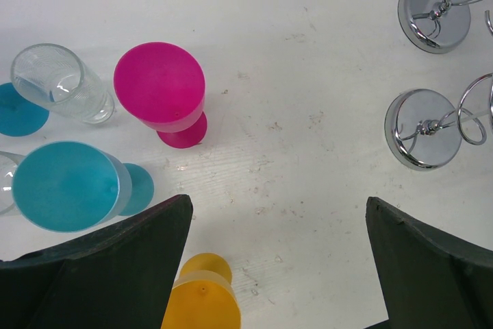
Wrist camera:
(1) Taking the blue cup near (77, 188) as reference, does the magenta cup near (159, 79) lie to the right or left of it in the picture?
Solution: Right.
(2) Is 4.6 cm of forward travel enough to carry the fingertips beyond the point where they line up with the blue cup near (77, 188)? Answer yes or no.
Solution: No.
